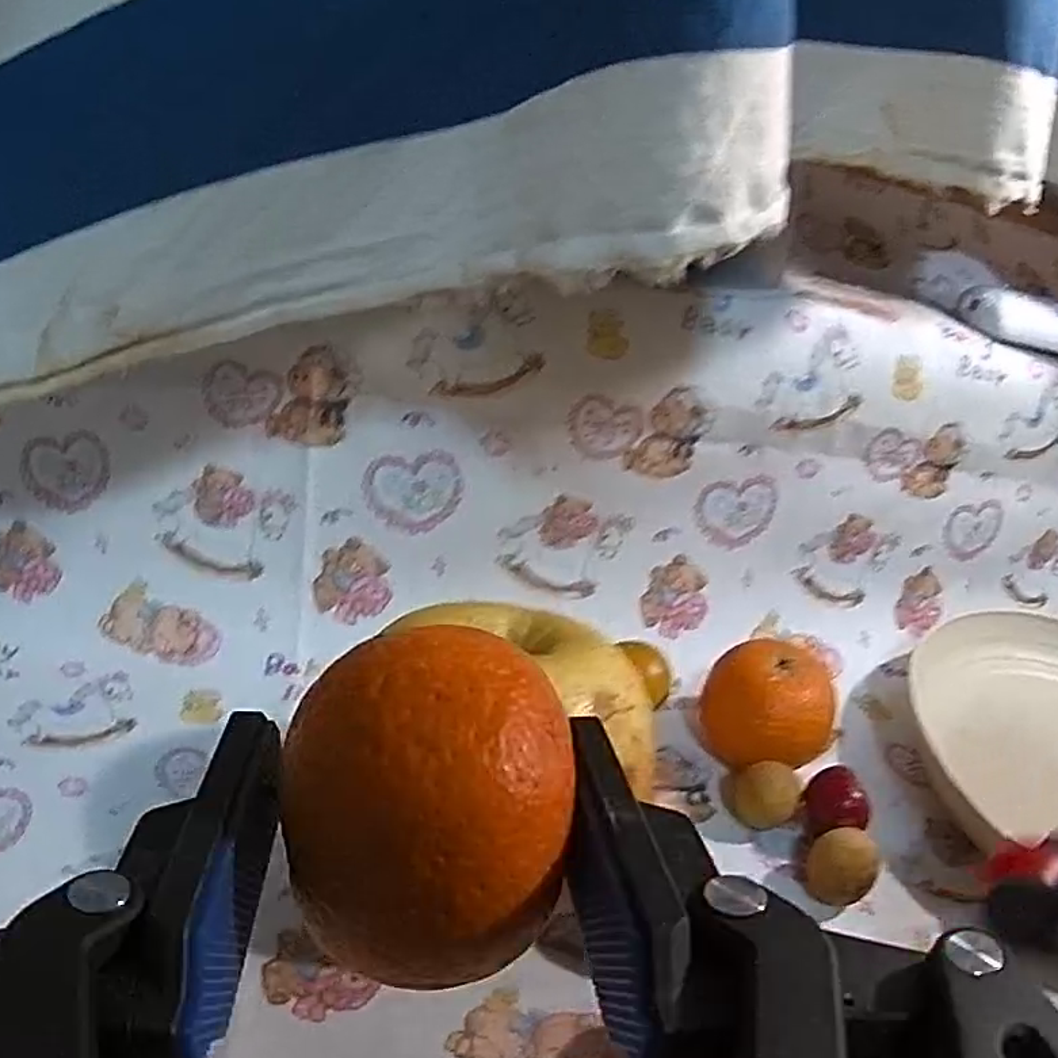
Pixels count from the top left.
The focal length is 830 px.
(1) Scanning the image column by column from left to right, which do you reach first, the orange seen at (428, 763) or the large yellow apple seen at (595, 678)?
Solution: The orange
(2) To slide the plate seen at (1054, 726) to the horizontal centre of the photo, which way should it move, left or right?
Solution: Left
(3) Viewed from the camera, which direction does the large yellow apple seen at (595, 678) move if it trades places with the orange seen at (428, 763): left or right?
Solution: Left
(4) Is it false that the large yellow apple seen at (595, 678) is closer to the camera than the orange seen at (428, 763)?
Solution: Yes
